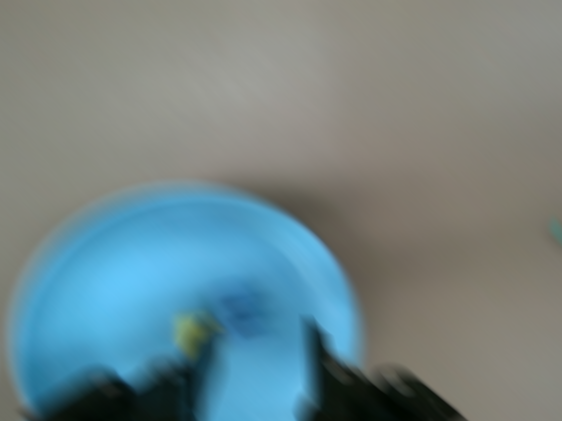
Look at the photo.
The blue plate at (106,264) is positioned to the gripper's left.
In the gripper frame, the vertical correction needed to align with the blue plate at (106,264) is 3 cm up.
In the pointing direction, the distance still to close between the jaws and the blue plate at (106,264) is 4 cm.
